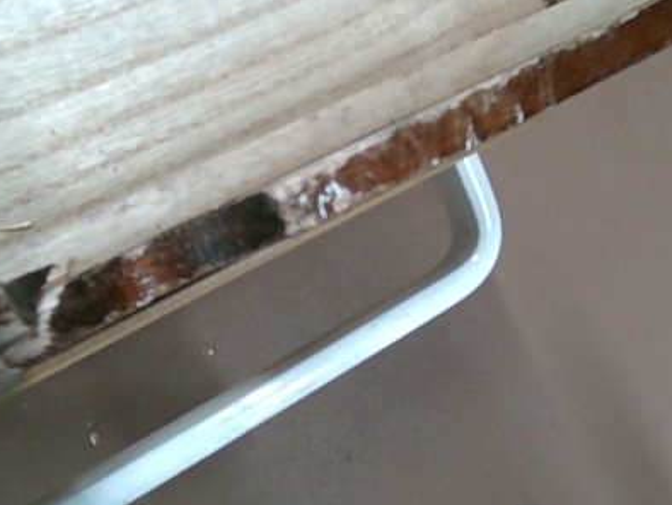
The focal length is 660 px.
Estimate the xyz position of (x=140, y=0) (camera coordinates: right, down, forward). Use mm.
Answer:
(-47, -61, 166)

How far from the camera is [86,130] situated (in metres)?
0.16

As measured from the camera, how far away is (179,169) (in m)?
0.16

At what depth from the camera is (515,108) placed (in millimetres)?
126

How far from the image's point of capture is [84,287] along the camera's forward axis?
102 mm

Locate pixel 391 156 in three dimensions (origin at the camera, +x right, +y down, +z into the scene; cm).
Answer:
(1.0, -1.7, 11.6)

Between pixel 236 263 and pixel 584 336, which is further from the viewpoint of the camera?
pixel 584 336

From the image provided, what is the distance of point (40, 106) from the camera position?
157mm

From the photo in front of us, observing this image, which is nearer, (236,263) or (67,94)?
(236,263)

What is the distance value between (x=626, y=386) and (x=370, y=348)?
22.7cm

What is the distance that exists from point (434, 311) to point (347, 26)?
8.1cm

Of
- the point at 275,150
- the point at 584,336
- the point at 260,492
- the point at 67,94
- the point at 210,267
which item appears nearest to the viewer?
the point at 210,267

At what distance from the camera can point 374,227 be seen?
0.967 feet

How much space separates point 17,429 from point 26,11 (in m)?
0.15

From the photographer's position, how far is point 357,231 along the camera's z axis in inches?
11.49

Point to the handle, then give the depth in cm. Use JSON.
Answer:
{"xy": [321, 372], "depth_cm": 14.9}

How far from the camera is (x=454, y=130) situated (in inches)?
4.76

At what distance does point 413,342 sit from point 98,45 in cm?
18.3
